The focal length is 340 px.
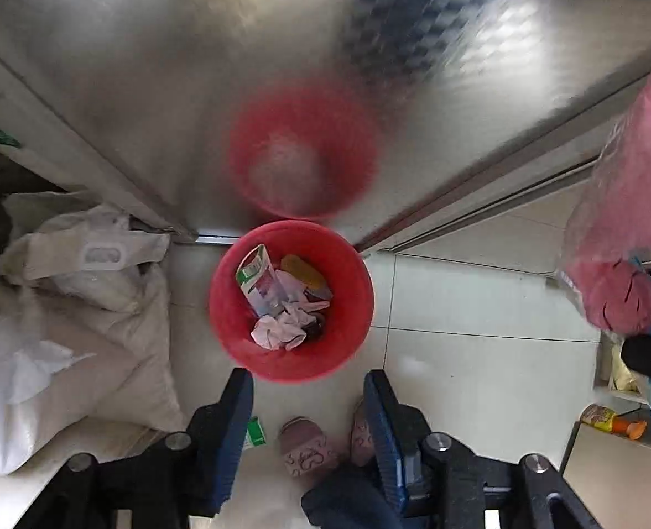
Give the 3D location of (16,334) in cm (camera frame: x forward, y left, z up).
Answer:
(21.8, 29.7, -6.1)

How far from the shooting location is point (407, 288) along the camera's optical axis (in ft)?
2.305

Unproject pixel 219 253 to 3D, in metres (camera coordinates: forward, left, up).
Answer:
(0.645, 0.209, 0.022)

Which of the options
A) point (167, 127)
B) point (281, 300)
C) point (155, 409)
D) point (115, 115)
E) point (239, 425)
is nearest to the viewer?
point (239, 425)

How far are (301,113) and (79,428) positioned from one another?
1.687 ft

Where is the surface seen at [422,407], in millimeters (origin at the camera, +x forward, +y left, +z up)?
(691, -223, -318)

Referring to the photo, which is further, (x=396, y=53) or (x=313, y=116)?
(x=313, y=116)

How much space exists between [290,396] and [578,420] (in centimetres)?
93.5

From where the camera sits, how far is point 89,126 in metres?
0.173

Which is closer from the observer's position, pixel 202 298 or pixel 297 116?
pixel 297 116

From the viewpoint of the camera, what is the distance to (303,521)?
0.621m

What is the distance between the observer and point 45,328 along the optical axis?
10.72 inches

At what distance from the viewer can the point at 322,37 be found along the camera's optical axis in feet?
0.370

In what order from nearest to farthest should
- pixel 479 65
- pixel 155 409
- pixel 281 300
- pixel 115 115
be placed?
pixel 479 65 < pixel 115 115 < pixel 155 409 < pixel 281 300

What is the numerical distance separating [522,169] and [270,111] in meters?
0.180

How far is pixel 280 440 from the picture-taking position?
61.8 centimetres

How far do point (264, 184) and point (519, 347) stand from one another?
0.759 m

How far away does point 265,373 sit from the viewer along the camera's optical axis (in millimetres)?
434

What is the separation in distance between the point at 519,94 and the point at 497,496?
0.544 ft

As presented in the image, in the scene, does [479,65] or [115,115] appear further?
[115,115]

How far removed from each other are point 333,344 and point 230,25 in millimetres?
469

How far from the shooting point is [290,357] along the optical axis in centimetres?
53.4

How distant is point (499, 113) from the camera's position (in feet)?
0.505
